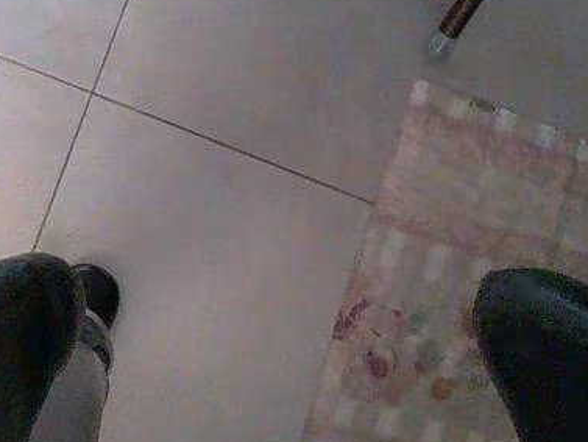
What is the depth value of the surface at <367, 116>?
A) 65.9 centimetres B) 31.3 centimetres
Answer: A) 65.9 centimetres
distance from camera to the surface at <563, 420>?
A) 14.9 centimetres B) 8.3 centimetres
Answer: B) 8.3 centimetres
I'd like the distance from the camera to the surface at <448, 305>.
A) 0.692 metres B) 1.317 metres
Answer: A) 0.692 metres
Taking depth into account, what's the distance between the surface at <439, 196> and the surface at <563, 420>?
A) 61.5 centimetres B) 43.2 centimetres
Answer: A) 61.5 centimetres
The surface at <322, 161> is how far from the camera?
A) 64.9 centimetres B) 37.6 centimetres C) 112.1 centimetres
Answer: A) 64.9 centimetres
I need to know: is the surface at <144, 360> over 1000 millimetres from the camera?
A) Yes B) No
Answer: B) No
